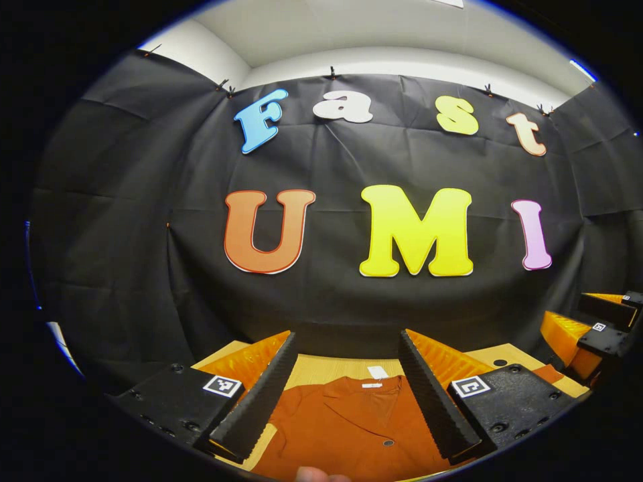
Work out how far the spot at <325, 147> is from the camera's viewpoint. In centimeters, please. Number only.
52.9
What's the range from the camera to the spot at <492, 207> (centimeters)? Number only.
44.9
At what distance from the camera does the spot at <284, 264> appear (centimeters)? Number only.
55.7
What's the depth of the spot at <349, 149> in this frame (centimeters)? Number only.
51.4
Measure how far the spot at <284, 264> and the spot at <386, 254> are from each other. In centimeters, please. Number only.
26.4
